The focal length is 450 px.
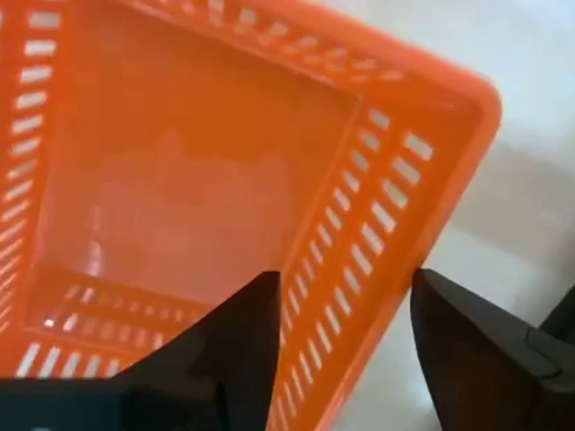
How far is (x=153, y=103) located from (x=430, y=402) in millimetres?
197

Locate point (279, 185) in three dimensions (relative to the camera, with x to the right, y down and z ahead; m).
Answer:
(-0.003, -0.011, 0.168)

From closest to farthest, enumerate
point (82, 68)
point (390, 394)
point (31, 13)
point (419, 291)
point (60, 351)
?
point (419, 291), point (31, 13), point (82, 68), point (60, 351), point (390, 394)

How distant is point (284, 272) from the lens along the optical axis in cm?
18.5

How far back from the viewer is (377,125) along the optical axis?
0.144 meters

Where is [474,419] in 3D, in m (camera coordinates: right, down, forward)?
(0.032, 0.035, 0.076)

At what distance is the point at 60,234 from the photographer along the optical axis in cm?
17.0

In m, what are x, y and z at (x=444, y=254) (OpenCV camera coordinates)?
(0.067, 0.017, 0.189)

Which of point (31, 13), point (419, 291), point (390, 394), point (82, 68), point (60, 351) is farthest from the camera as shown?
point (390, 394)

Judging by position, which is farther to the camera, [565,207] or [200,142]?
[565,207]

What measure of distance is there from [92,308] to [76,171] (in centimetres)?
5.7

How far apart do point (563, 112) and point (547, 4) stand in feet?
0.134

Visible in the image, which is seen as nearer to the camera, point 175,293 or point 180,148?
point 180,148

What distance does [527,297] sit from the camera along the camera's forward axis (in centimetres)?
20.5

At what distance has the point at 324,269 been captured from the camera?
6.09 inches

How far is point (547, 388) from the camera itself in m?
0.056

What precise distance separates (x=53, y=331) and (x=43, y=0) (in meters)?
0.123

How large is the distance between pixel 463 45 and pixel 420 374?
0.155 metres

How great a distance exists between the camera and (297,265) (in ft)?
0.583

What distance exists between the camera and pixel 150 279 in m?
0.182

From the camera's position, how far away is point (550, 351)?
6.4 centimetres

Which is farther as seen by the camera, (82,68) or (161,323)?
(161,323)

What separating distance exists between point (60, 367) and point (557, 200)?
214 millimetres
